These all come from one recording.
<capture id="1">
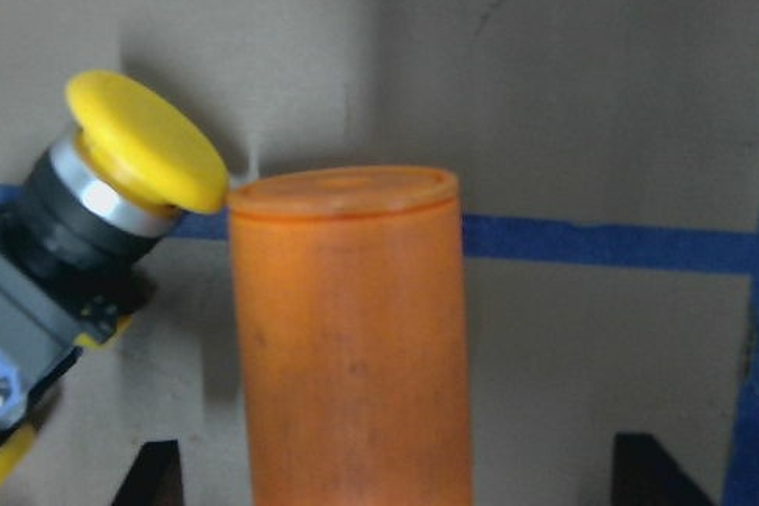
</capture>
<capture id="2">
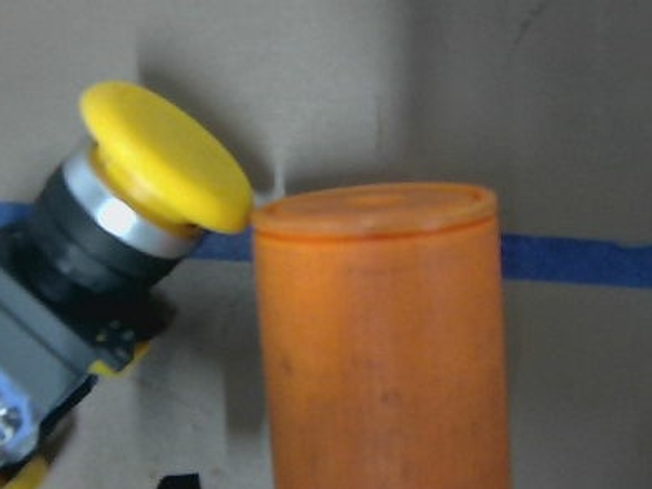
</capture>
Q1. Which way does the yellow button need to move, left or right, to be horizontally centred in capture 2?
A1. Right

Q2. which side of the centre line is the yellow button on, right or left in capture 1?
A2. Left

